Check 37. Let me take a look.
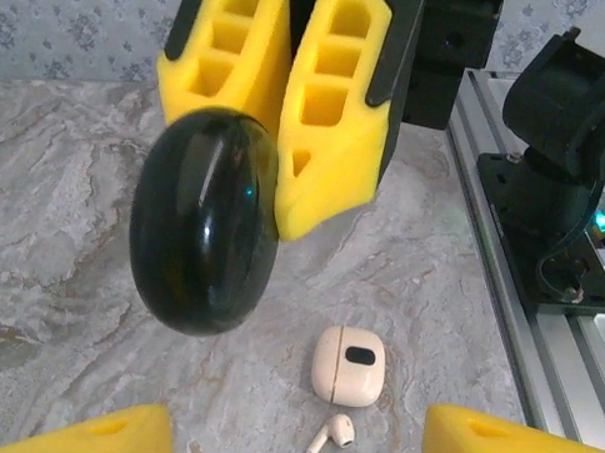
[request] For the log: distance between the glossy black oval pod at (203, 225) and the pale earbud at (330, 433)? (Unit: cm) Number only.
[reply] 25
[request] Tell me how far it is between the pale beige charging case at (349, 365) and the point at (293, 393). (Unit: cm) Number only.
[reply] 4
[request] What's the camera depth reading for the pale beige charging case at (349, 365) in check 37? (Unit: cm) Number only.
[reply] 30
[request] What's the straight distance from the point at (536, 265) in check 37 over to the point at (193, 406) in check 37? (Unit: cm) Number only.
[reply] 28
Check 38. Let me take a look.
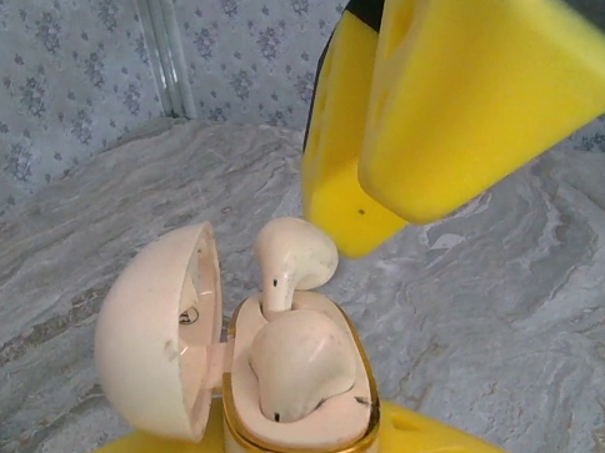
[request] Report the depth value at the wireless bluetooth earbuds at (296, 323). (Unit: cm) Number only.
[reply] 7
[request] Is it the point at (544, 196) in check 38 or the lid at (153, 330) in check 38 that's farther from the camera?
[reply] point at (544, 196) in check 38
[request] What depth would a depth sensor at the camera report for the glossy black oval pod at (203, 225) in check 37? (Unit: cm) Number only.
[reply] 8
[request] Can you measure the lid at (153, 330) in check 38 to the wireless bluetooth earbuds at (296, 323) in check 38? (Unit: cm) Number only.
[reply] 2
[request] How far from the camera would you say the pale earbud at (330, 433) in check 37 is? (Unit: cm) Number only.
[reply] 29
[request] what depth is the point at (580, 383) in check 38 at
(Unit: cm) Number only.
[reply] 33
